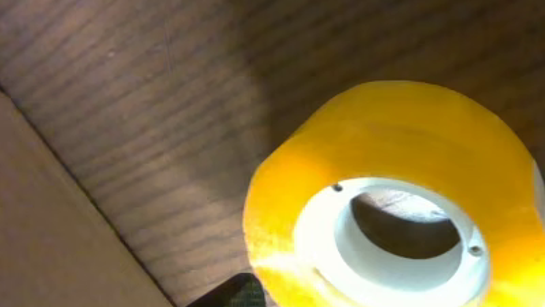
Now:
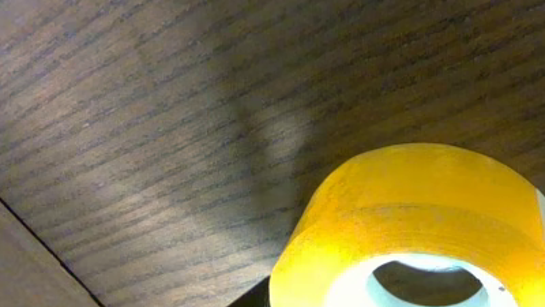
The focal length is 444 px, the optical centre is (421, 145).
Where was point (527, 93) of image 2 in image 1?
[533, 3]
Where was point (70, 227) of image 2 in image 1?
[99, 163]
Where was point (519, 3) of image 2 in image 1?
out of view
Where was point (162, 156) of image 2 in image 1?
[179, 85]
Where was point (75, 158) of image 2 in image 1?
[102, 90]
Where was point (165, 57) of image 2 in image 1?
out of view
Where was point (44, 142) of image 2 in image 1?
[75, 74]
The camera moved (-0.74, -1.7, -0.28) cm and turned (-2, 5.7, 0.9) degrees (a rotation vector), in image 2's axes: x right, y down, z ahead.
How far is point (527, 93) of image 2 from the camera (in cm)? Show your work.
Same point in image 1: (533, 3)
Lens distortion: small
Without the rotation = (533, 3) rotated by (2, -5.7, -0.9) degrees = (486, -13)
Disparity in y = -13 - 93 = -106 px
Pixels from centre = -13 - 145 = -158 px
Depth = (focal length * move down - pixels from centre * move ahead) / disparity = (444 * (-1.7) - (-158) * (-0.28)) / (-106) = (-754.8 - 44.24) / (-106) = -799.04 / (-106) = 7.5 cm
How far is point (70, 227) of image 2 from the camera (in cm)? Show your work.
Same point in image 1: (99, 163)
Lens distortion: small
Without the rotation = (99, 163) rotated by (2, -5.7, -0.9) degrees = (27, 154)
Disparity in y = 154 - 227 = -73 px
Pixels from centre = 154 - 145 = 9 px
Depth = (focal length * move down - pixels from centre * move ahead) / disparity = (444 * (-1.7) - 9 * (-0.28)) / (-73) = (-754.8 - (-2.52)) / (-73) = -752.28 / (-73) = 10.3 cm
